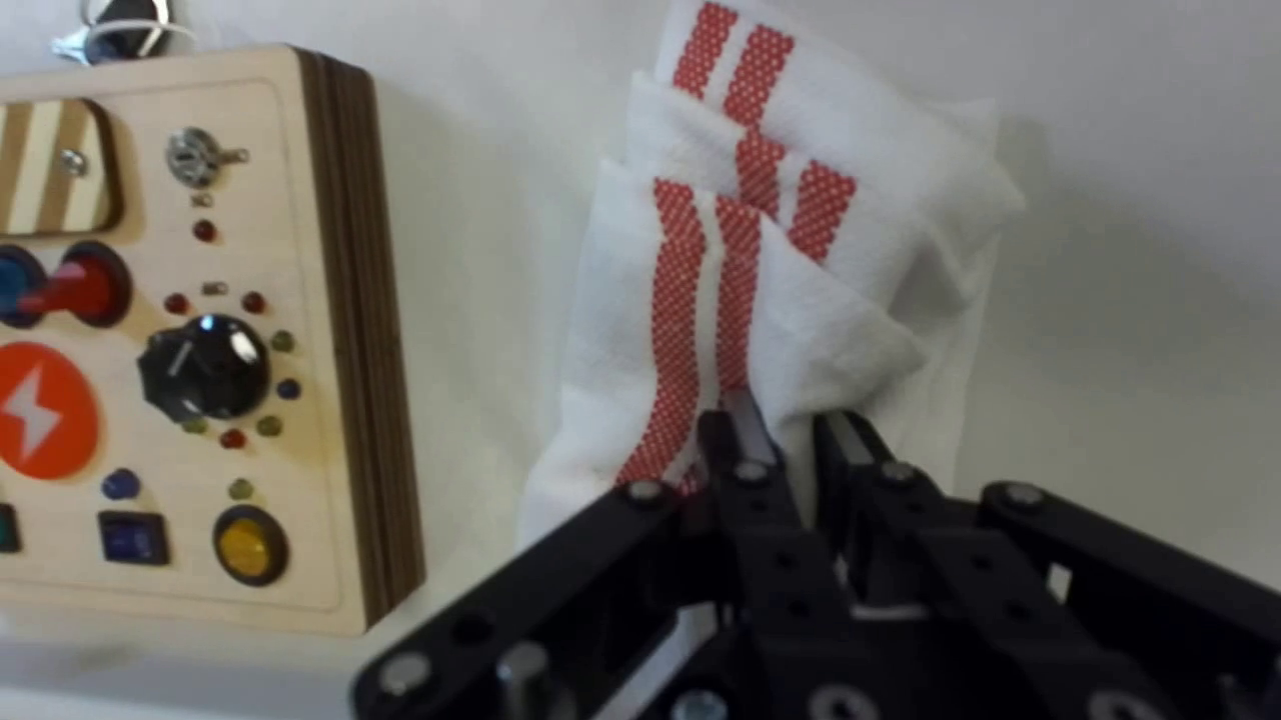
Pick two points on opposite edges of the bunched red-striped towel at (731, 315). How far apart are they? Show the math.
Actual size: about 7.1 cm
Opposite edges: (583, 248), (887, 387)
Size in pixels = sqrt((887 - 583)^2 + (387 - 248)^2) = 334 px
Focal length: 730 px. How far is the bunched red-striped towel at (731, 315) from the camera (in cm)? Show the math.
Depth = focal length * actual size / size in pixels = 730 * 7.1 / 334 = 15.5 cm
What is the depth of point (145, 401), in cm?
20.2
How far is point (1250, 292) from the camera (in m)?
0.159
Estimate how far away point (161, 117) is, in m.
0.185
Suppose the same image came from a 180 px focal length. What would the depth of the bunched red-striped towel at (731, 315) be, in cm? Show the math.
Depth = focal length * actual size / size in pixels = 180 * 7.1 / 334 = 3.8 cm
